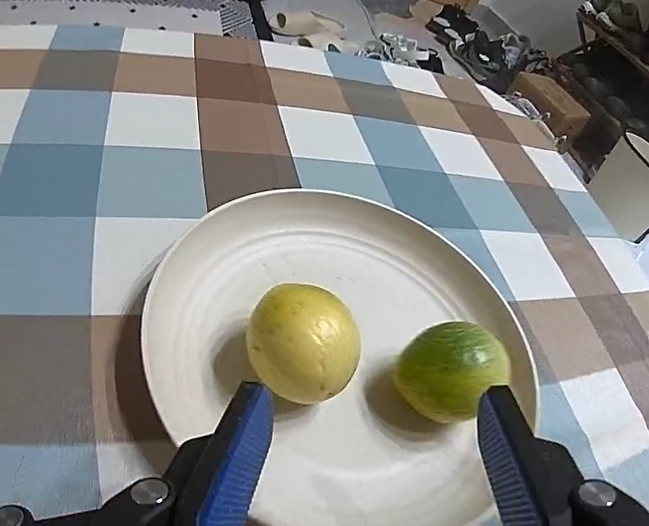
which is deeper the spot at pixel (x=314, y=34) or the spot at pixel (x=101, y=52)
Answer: The spot at pixel (x=314, y=34).
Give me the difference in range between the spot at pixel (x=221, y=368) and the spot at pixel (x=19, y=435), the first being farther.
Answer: 4.9 centimetres.
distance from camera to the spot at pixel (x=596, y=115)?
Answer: 143.2 centimetres.
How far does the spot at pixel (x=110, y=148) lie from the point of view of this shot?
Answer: 29.8 centimetres.
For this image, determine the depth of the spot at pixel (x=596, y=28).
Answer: 141.7 centimetres.
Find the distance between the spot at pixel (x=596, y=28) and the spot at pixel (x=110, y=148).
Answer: 170.4 centimetres.
